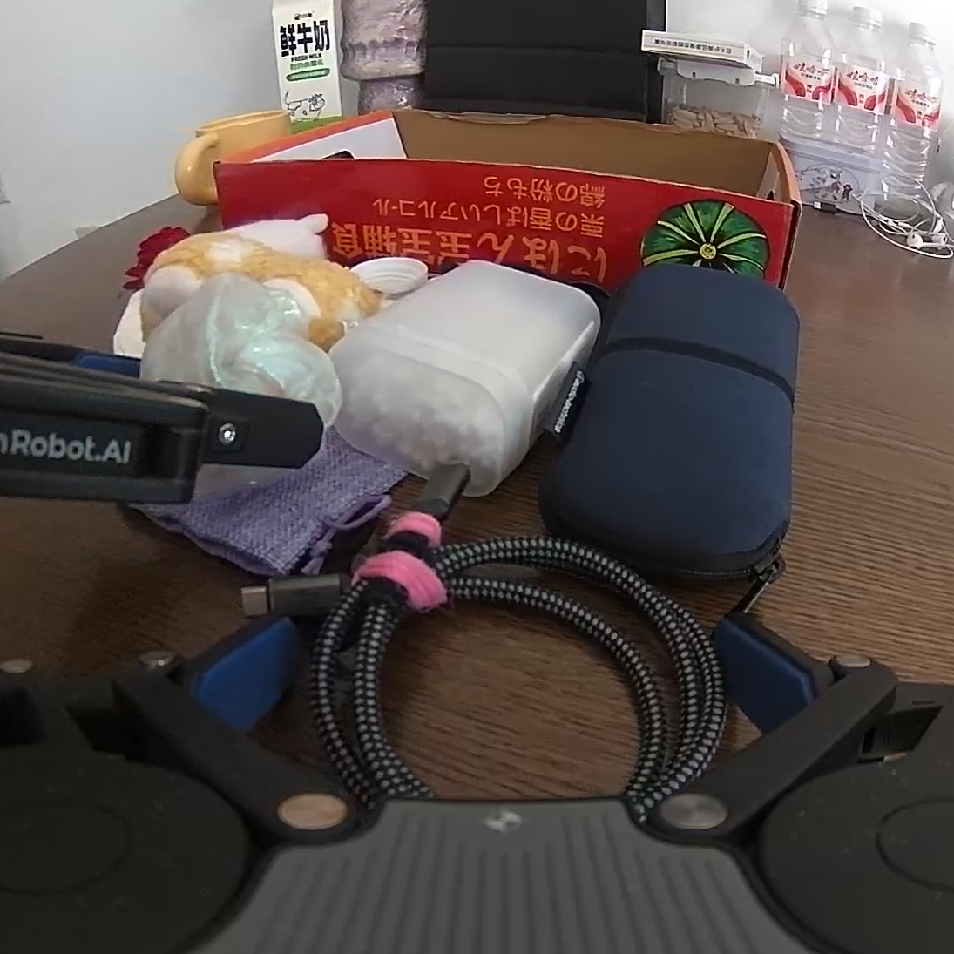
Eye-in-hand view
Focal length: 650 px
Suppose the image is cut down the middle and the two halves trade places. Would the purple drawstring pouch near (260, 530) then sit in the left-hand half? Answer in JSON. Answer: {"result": "no"}
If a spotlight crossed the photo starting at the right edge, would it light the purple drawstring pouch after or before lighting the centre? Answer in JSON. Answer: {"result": "after"}
